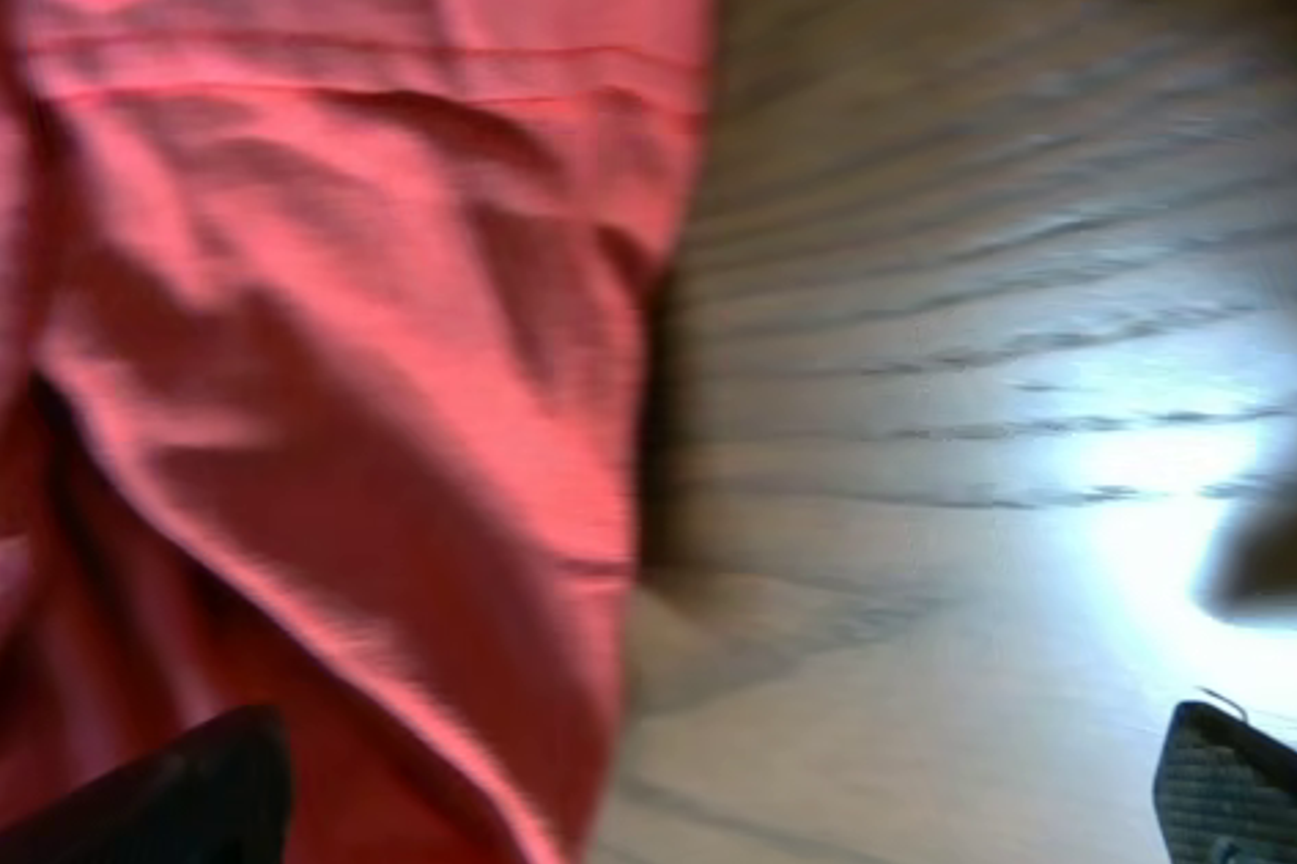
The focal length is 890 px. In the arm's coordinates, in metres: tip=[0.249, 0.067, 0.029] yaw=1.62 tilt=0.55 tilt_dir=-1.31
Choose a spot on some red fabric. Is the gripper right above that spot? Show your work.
Red fabric: pixel (270, 190)
Where the gripper would land: (884, 550)
Gap right in the image ≈ -0.079 m
Gap up in the image ≈ 0.048 m
Image right, in the arm's axes = (cos(yaw), sin(yaw)) = (cos(1.62), sin(1.62)) = (-0.049, 0.999)
Image up, in the arm's axes = (-sin(yaw), cos(yaw)) = (-0.999, -0.049)
Move = gap right × image right + gap up × image up = -0.079 × (-0.049, 0.999) + 0.048 × (-0.999, -0.049) = (-0.044, -0.081) m
New position = tip + move = (0.249, 0.067) + (-0.044, -0.081) = (0.205, -0.014) m
Distance to move = √((-0.044)² + (-0.081)²) = 0.092 m
Lined up (within 0.02 m)? 0.092 ≥ 0.02, so no
